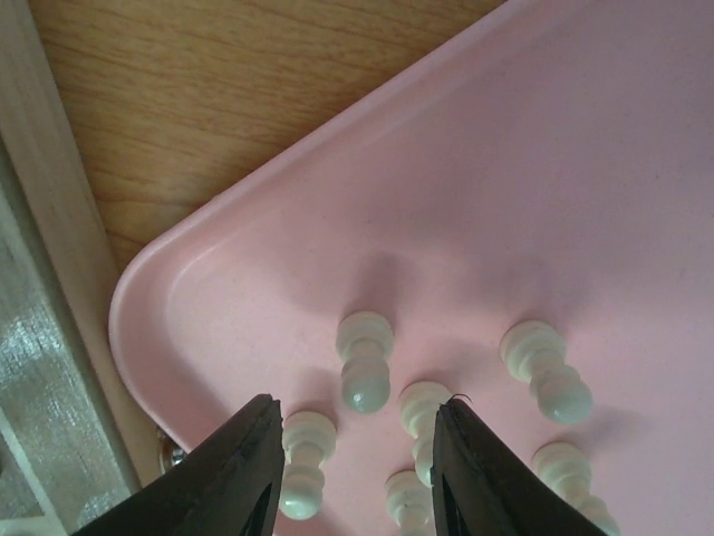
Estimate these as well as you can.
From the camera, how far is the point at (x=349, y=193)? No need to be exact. The distance between the lens and the point at (x=349, y=193) is 106 mm.
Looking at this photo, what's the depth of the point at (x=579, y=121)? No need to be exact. In this image, the depth of the point at (x=579, y=121) is roughly 99 mm.
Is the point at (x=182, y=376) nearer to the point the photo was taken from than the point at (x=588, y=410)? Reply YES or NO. NO
